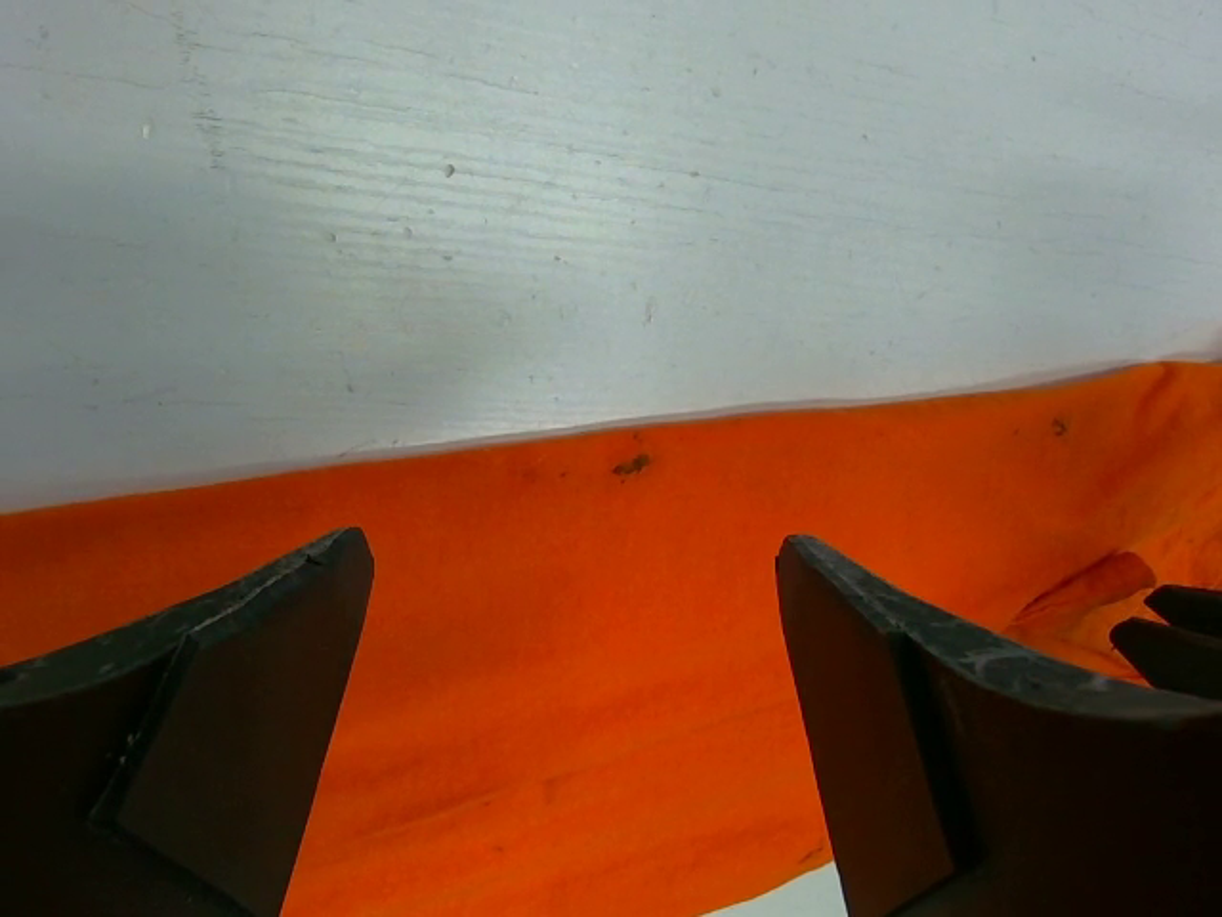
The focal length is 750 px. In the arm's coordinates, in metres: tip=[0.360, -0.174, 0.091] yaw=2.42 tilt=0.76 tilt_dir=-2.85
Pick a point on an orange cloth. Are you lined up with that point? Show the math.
Orange cloth: pixel (569, 730)
Spot straight below the gripper: (465, 466)
Error right in the picture ≈ 0.030 m
Error up in the picture ≈ -0.095 m
Picture right, in the arm's axes = (cos(yaw), sin(yaw)) = (cos(2.42), sin(2.42)) = (-0.751, 0.661)
Picture up, in the arm's axes = (-sin(yaw), cos(yaw)) = (-0.661, -0.751)
Move = error right × picture right + error up × picture up = 0.030 × (-0.751, 0.661) + (-0.095) × (-0.661, -0.751) = (0.040, 0.091) m
Goal = tip + move = (0.360, -0.174) + (0.040, 0.091) = (0.400, -0.083) m
Distance to move = √(0.040² + 0.091²) = 0.099 m
Lined up (within 0.02 m)? 0.099 ≥ 0.02, so no
